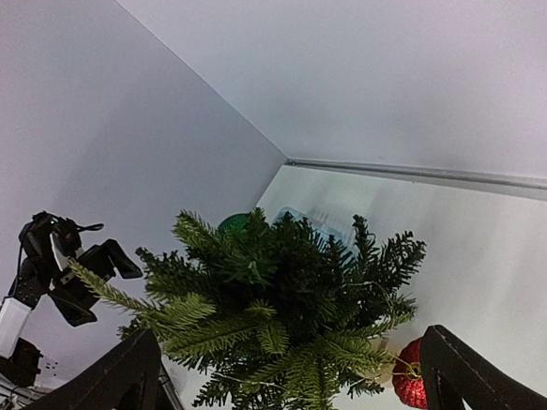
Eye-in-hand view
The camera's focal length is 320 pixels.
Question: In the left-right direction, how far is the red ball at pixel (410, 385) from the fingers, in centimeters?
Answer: Looks like 7.7 centimeters right.

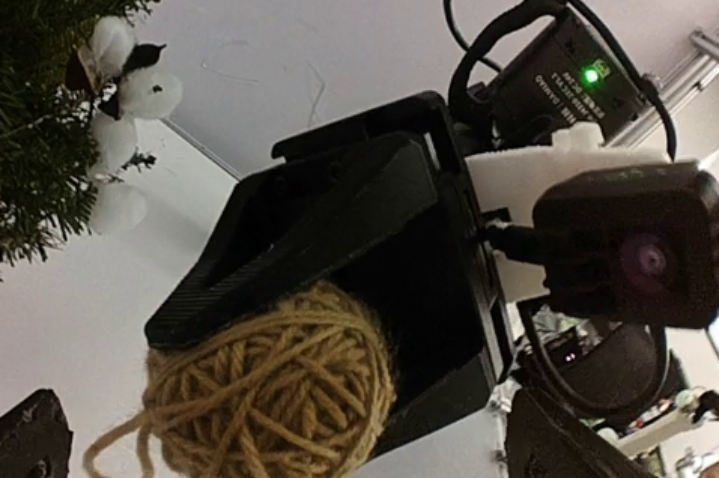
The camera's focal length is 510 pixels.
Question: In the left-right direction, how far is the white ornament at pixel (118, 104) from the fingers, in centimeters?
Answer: Looks like 8.8 centimeters left.

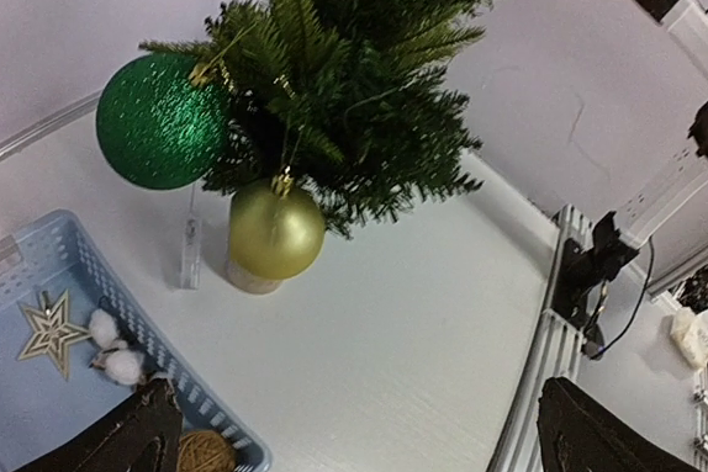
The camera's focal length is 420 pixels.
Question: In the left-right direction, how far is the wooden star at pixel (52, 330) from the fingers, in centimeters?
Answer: Looks like 30.5 centimeters left.

